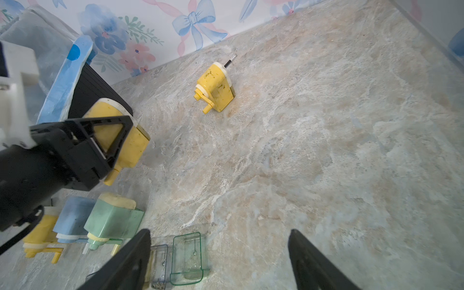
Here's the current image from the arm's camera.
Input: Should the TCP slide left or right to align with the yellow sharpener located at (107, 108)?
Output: Left, no doubt.
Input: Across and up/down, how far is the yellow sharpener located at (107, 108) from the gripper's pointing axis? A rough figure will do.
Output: It's 159 millimeters left and 31 millimeters up.
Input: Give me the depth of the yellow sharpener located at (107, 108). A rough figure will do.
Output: Approximately 223 millimeters.
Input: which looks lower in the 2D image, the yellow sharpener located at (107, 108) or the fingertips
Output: The fingertips are lower in the 2D image.
